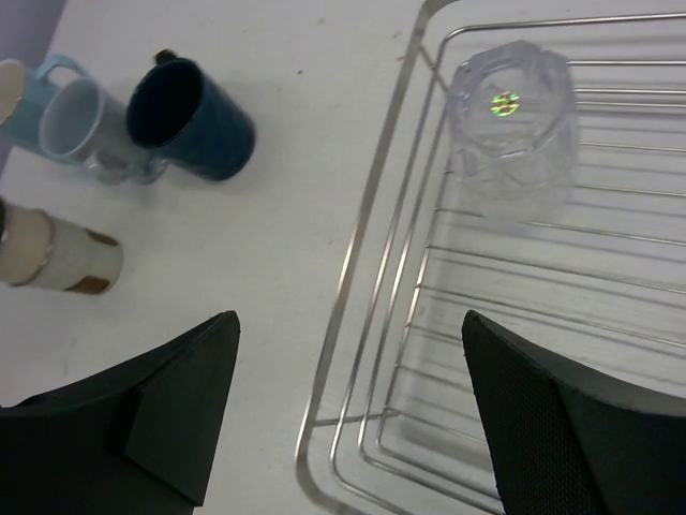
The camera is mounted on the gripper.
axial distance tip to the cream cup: 17 cm
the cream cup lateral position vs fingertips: 28 cm to the left
